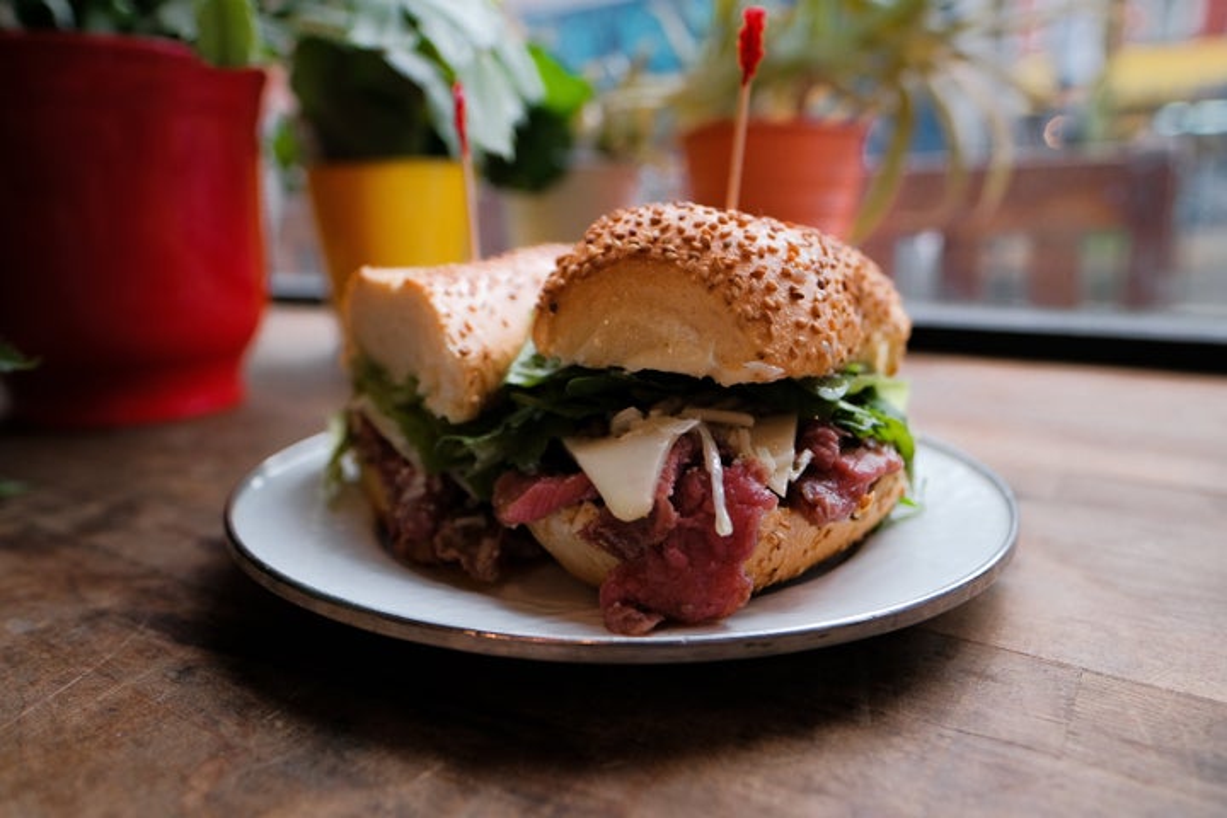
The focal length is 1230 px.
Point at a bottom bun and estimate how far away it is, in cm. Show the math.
Pixel: (767, 558)
Edge pixels: (546, 547), (897, 503)
Apparent size = √((897 - 546)² + (547 - 503)²) = 354 px
Physical size ≈ 9.9 cm
Distance from the camera = focal length × physical size / apparent size = 1230 × 9.9 / 354 = 34.4 cm
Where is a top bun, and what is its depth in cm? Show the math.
Pixel: (718, 299)
Edge pixels: (544, 288), (905, 316)
Apparent size = √((905 - 544)² + (316 - 288)²) = 362 px
Physical size ≈ 10.5 cm
Distance from the camera = focal length × physical size / apparent size = 1230 × 10.5 / 362 = 35.7 cm
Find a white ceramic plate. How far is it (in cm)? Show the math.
Pixel: (566, 605)
Edge pixels: (239, 558), (996, 571)
Apparent size = √((996 - 239)² + (571 - 558)²) = 757 px
Physical size ≈ 20.6 cm
Distance from the camera = focal length × physical size / apparent size = 1230 × 20.6 / 757 = 33.5 cm
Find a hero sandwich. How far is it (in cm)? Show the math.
Pixel: (670, 413)
Edge pixels: (363, 459), (890, 377)
Apparent size = √((890 - 363)² + (459 - 377)²) = 533 px
Physical size ≈ 15.4 cm
Distance from the camera = focal length × physical size / apparent size = 1230 × 15.4 / 533 = 35.5 cm
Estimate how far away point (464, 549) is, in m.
0.363
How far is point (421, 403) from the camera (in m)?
0.422
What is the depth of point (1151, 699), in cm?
30.3
